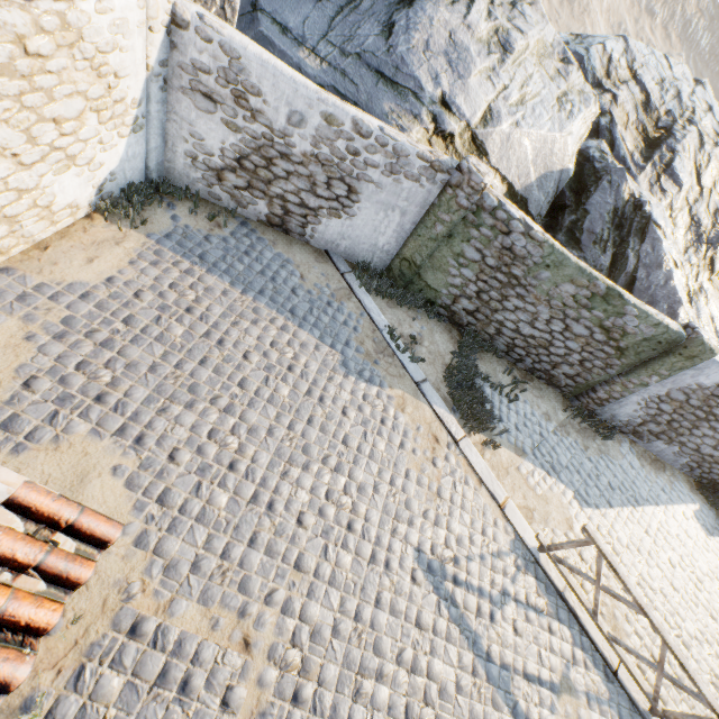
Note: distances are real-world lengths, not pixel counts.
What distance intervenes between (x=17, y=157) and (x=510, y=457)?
9645 millimetres

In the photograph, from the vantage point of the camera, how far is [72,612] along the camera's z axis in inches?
148

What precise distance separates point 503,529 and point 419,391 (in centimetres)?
304

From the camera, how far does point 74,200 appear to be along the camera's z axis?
5.89 metres

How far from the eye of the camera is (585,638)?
6340 millimetres

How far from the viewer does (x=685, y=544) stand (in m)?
9.03

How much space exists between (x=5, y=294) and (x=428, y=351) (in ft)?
24.6

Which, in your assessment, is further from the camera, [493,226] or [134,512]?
[493,226]

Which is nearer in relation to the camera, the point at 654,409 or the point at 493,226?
the point at 493,226

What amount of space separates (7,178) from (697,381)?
44.3ft

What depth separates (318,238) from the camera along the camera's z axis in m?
8.46

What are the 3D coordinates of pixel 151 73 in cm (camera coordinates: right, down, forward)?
(-338, -463, 582)

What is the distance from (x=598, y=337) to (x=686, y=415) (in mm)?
3526

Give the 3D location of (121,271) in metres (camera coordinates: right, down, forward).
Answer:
(-3.99, -1.48, 6.04)

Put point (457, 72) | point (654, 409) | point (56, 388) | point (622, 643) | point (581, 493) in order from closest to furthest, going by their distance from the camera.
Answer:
point (56, 388) → point (622, 643) → point (457, 72) → point (581, 493) → point (654, 409)

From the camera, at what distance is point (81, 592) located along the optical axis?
386 cm

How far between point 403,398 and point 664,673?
19.7ft

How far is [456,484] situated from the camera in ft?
22.4

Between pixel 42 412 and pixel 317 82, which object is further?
pixel 317 82

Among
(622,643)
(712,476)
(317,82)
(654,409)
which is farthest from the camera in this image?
(712,476)

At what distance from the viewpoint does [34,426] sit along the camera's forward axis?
4426 mm

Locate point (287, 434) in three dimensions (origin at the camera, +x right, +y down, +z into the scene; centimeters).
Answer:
(-118, 121, 584)

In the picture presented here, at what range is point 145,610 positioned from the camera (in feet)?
13.2
